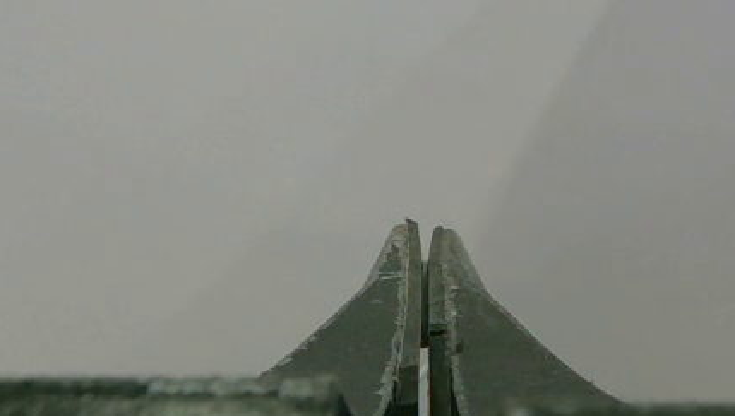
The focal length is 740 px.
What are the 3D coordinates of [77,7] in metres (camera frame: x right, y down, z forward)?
(-0.206, -0.144, 0.539)

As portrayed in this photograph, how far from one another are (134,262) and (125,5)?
0.19m

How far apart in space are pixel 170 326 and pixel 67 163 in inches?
5.88

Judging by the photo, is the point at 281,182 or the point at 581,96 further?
the point at 581,96

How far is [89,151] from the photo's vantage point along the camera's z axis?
55.4 cm

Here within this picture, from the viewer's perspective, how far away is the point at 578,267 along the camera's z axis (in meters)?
0.79

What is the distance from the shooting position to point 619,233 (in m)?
0.81

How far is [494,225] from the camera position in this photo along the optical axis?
725 millimetres

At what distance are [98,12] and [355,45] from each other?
199 mm

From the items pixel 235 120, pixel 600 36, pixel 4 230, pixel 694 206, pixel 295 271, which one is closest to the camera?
pixel 4 230

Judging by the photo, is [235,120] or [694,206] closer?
[235,120]

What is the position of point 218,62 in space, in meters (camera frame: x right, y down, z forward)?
(-0.114, -0.113, 0.578)

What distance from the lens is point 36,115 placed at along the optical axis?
1.764ft

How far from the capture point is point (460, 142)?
68.5 cm

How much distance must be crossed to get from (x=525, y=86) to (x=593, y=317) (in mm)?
284

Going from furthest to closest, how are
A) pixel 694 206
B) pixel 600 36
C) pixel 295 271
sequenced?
pixel 694 206
pixel 600 36
pixel 295 271

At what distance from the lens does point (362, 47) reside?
62.3cm

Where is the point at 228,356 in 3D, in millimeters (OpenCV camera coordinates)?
(-113, 122, 633)

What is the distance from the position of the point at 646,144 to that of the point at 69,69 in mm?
580

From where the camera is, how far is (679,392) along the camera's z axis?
917mm

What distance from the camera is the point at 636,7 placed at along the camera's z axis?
29.33 inches

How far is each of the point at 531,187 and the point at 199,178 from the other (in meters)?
0.33

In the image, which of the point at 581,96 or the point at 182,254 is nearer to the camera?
the point at 182,254
